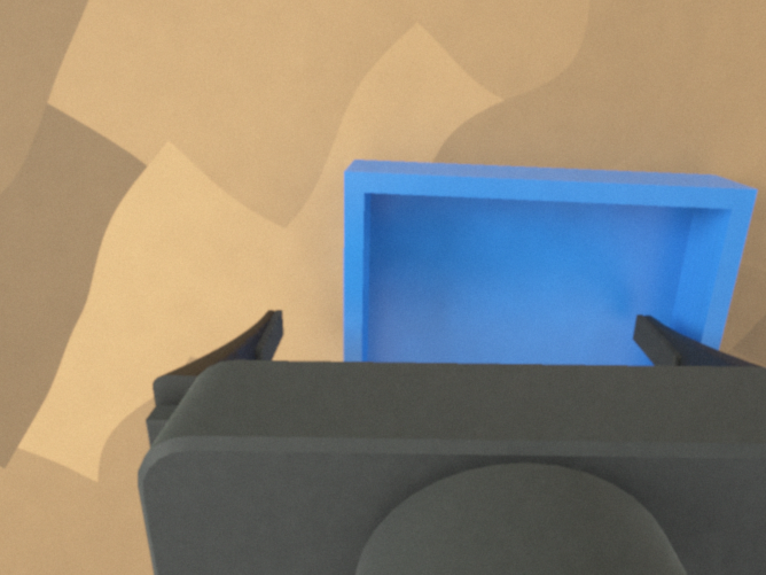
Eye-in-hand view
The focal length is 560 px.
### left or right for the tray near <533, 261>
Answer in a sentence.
To line up with the tray near <533, 261>, the gripper must shift right.

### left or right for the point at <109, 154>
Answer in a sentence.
To line up with the point at <109, 154>, the gripper must shift left.

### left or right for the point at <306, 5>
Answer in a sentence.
To line up with the point at <306, 5>, the gripper must shift left.

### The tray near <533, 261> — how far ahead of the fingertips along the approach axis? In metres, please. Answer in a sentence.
Along the gripper's pointing direction, the tray near <533, 261> lies ahead of the fingertips by 0.009m.

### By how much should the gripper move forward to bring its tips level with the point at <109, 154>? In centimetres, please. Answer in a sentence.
The fingertips would draw even with the point at <109, 154> after a forward move of 1.7cm.

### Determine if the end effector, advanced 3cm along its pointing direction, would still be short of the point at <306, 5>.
No.

